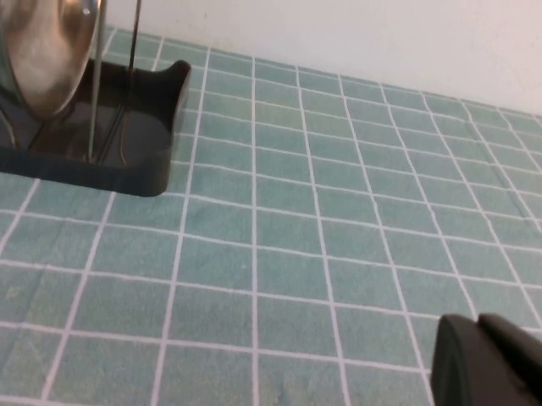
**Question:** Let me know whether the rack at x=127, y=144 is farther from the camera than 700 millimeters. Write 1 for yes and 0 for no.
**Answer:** 0

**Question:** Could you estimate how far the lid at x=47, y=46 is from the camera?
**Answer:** 345 millimeters.

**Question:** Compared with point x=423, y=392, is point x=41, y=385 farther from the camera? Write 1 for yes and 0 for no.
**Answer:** 0

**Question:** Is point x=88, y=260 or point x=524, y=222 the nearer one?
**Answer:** Point x=88, y=260.

